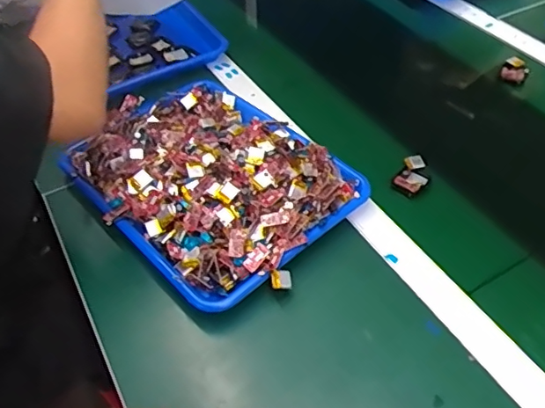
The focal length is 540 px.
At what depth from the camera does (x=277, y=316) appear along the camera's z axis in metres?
0.538

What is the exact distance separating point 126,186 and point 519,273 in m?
0.432

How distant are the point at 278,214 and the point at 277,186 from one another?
0.163 ft

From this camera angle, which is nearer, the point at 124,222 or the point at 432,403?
the point at 432,403

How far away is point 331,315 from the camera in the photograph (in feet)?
1.754

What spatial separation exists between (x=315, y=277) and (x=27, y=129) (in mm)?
309

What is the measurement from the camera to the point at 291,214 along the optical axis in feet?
1.839

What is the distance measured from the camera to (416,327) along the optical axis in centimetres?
51.4

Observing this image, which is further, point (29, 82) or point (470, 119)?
point (470, 119)

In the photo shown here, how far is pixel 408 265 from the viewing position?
0.571 meters

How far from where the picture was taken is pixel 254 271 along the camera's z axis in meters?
0.537

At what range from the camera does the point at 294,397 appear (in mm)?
486

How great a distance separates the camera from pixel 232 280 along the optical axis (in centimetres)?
54.8

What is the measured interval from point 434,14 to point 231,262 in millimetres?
798

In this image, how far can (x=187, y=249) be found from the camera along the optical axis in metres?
0.551

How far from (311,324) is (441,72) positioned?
0.843 meters

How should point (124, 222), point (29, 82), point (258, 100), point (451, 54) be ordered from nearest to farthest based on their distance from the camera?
point (29, 82), point (124, 222), point (258, 100), point (451, 54)

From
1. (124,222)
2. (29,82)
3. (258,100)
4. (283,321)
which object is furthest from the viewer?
(258,100)

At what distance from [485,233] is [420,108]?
27.90 inches

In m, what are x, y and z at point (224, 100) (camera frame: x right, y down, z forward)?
(-0.065, -0.140, 0.727)

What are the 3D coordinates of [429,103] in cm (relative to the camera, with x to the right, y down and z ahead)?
(35.8, -23.1, 123.2)

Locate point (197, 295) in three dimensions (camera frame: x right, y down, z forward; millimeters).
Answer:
(-74, 91, 534)

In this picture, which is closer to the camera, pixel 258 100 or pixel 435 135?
pixel 258 100
